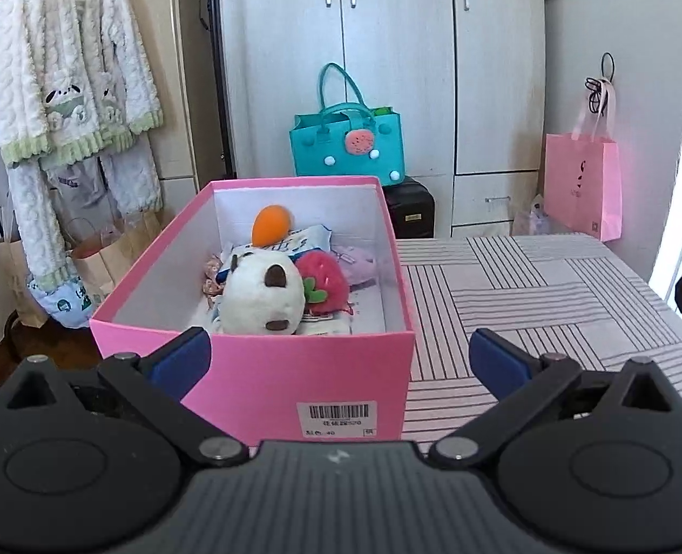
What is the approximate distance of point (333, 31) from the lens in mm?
1015

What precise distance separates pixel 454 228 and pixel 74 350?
1.502 meters

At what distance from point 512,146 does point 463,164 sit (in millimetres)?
200

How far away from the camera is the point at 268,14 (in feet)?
3.182

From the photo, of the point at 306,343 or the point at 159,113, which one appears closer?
the point at 306,343

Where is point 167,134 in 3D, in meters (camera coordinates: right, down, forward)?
(-0.589, -0.470, 1.209)

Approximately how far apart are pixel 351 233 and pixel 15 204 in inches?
33.98

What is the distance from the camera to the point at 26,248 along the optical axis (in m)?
0.795

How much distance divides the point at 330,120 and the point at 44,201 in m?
0.791

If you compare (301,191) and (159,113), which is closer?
(301,191)

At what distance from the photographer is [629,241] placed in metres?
0.855

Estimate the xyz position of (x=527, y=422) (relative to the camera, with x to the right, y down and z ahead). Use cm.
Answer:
(3.5, 2.9, 6.8)

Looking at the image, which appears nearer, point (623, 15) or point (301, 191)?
point (301, 191)

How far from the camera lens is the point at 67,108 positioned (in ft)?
2.478

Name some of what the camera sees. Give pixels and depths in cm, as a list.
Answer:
- orange soft toy [269,224]: 45.8 cm
- pink box [275,380]: 23.2 cm
- robe [67,67]: 72.3 cm
- red strawberry plush [326,283]: 36.5 cm
- teal bag [346,141]: 99.4 cm
- striped table [551,292]: 43.3 cm

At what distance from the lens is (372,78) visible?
3.605 ft

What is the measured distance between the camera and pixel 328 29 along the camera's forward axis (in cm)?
101.2

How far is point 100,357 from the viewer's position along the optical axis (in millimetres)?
1268
